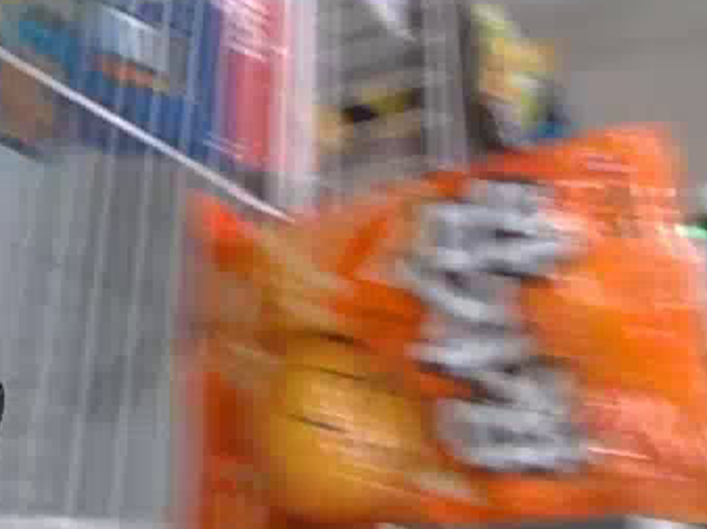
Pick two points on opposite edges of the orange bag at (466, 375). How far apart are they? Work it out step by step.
Physical size ≈ 14.3 cm
Opposite edges: (451, 175), (478, 521)
Size in the image = √((478 - 451)² + (521 - 175)²) = 347 px
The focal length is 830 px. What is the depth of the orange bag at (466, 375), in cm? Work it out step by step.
Distance = focal length × physical size / size in the image = 830 × 14.3 / 347 = 34.2 cm
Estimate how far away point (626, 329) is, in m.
0.320
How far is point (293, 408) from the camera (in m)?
0.336
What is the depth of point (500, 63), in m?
1.503
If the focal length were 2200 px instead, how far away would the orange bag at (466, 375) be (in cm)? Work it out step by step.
Distance = focal length × physical size / size in the image = 2200 × 14.3 / 347 = 90.7 cm
